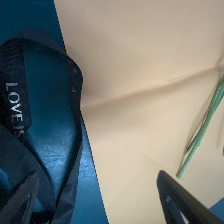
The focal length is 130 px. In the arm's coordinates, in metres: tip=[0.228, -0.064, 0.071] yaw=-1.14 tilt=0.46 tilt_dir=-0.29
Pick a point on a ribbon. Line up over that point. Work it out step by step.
Ribbon: at (17, 104)
Where the gripper would land: (81, 148)
Gap right in the picture ≈ -0.064 m
Gap up in the picture ≈ 0.049 m
Picture right, in the arm's axes = (cos(yaw), sin(yaw)) = (cos(-1.14), sin(-1.14)) = (0.418, -0.909)
Picture up, in the arm's axes = (-sin(yaw), cos(yaw)) = (0.909, 0.418)
Move = gap right × picture right + gap up × picture up = -0.064 × (0.418, -0.909) + 0.049 × (0.909, 0.418) = (0.018, 0.079) m
Target = tip + move = (0.228, -0.064) + (0.018, 0.079) = (0.246, 0.015) m
Length of the move = √(0.018² + 0.079²) = 0.081 m
Lined up before moving (within 0.02 m)? 0.081 ≥ 0.02, so no
